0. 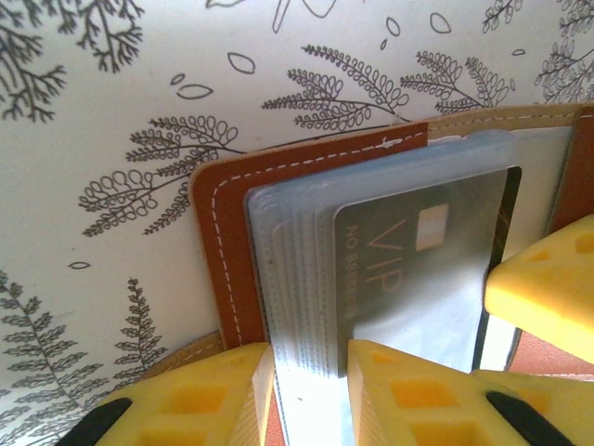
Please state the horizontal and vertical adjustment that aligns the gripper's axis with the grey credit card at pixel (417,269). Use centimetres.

2.9 cm right, 2.0 cm up

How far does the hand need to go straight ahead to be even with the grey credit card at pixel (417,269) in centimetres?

1.0 cm

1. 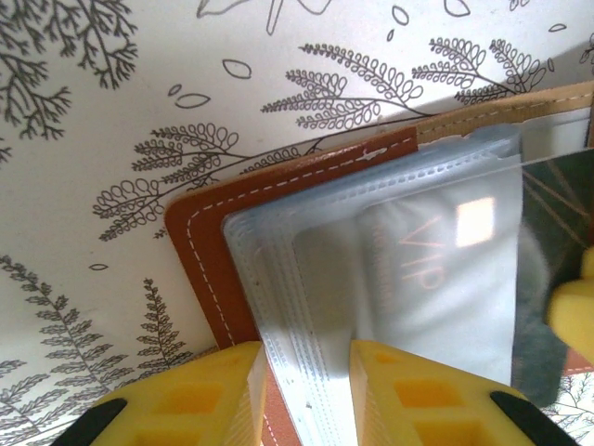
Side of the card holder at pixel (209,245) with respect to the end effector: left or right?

left

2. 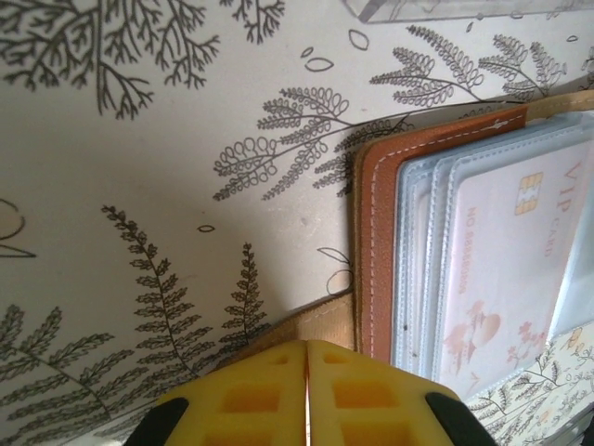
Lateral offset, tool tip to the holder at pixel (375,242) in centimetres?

1.7 cm right

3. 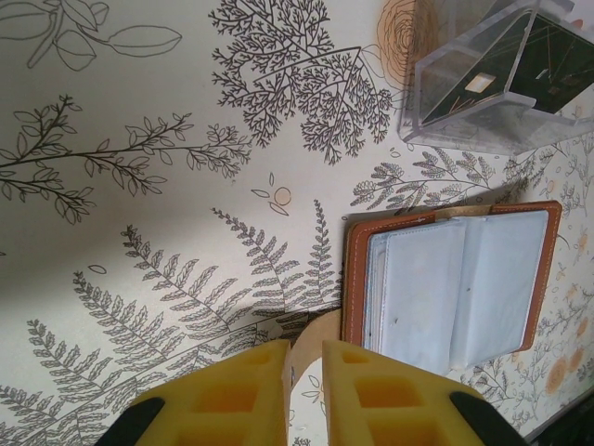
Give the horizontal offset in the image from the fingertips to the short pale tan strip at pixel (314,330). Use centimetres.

0.5 cm right

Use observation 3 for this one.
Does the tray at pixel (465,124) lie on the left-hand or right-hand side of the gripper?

right

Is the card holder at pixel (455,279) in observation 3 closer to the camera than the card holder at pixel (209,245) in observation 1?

no

